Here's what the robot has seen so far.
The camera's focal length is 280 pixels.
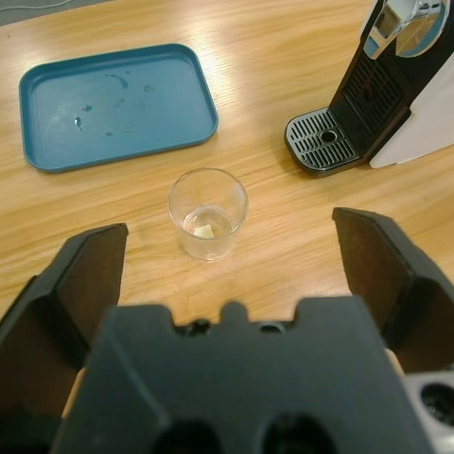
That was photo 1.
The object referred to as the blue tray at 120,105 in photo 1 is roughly 24.3 cm long.
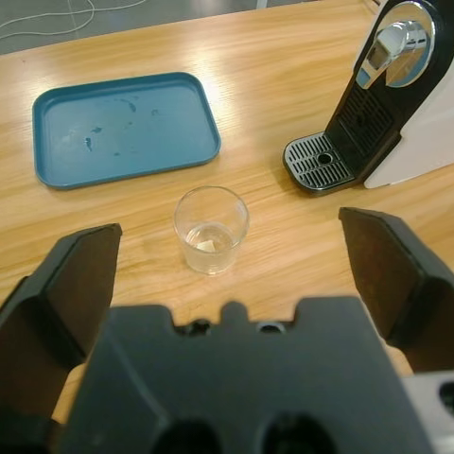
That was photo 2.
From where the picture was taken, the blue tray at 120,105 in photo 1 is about 37.3 cm away.
